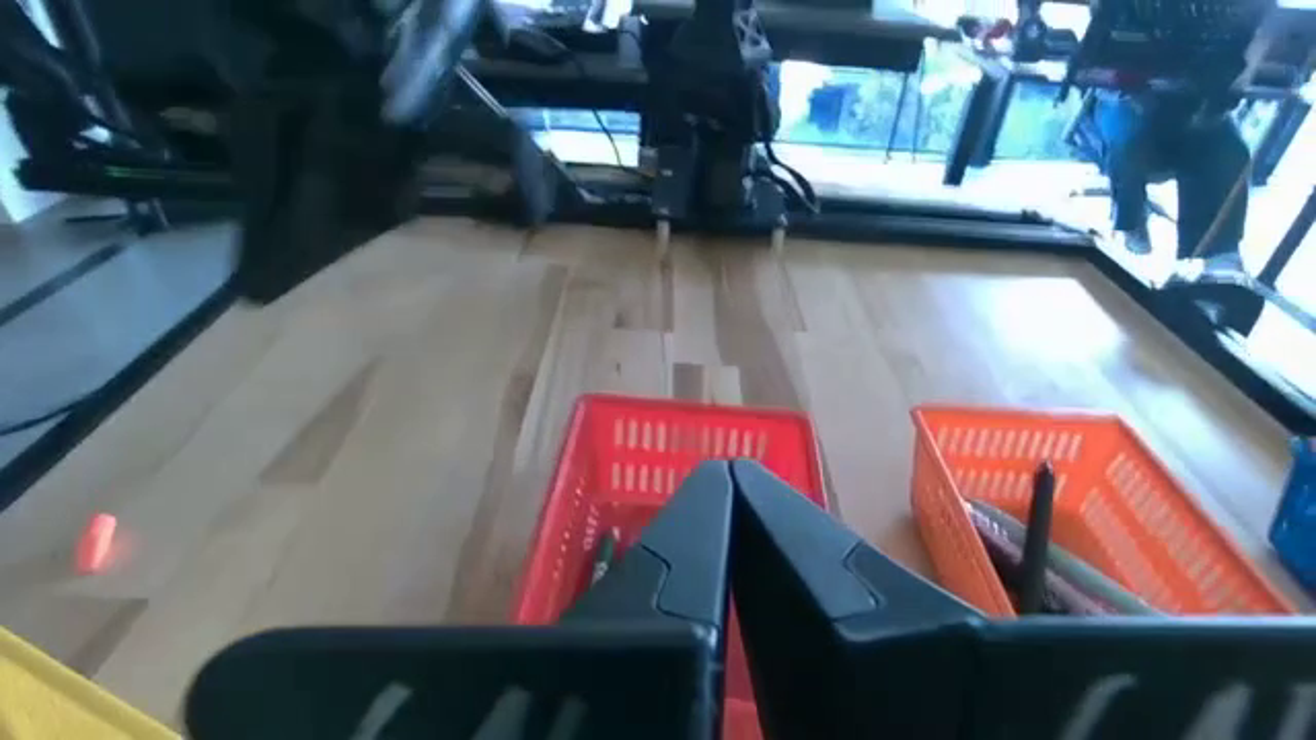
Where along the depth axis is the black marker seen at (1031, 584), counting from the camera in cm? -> 29.5 cm
